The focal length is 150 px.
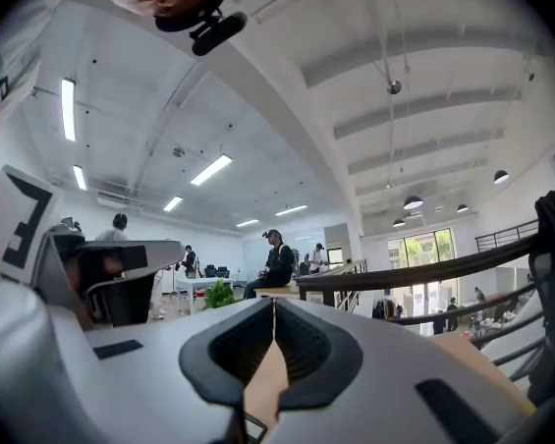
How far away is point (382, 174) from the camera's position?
4.259 metres

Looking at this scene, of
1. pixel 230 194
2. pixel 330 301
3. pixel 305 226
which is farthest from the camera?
pixel 305 226

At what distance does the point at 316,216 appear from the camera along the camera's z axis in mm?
6183

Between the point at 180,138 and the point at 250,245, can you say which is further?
the point at 250,245

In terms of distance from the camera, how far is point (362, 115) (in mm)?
2510

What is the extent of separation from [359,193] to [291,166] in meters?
2.974

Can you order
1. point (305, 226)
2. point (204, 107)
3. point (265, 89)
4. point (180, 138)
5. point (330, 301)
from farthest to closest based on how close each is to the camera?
point (305, 226) > point (180, 138) > point (204, 107) > point (265, 89) > point (330, 301)

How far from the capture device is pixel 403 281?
20.44 inches

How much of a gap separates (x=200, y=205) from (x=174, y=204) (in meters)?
2.242

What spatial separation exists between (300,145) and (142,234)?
19.722 ft

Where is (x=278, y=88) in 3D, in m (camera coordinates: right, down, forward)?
(0.012, -0.920, 0.832)

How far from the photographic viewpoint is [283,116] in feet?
3.309

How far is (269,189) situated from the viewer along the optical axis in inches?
206.62

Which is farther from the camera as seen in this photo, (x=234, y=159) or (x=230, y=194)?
(x=230, y=194)

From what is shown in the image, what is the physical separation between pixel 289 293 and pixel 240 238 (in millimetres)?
6142

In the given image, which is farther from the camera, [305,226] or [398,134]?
[305,226]

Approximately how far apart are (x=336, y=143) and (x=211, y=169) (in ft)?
9.463

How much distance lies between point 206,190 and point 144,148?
254.9 cm

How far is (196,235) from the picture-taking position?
6.011 meters

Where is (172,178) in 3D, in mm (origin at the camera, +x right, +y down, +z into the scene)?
(-3208, -1364, 3893)

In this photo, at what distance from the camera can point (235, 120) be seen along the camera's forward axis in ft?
8.089

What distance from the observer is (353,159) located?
384.1 centimetres

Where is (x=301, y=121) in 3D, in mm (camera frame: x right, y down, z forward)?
(192, -809, 1062)
